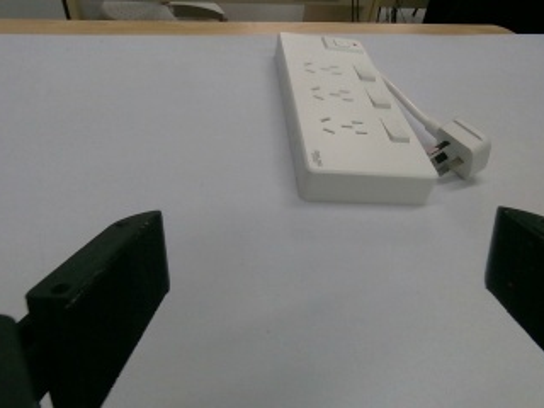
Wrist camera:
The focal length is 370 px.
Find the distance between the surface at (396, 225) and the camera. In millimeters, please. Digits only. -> 227
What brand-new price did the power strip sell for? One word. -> Unknown
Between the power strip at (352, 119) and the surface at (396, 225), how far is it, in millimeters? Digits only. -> 84
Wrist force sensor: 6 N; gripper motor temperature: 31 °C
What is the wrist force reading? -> 6 N
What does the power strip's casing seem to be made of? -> White plastic
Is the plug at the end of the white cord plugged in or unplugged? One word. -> Unplugged
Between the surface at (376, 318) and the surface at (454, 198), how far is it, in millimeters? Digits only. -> 123
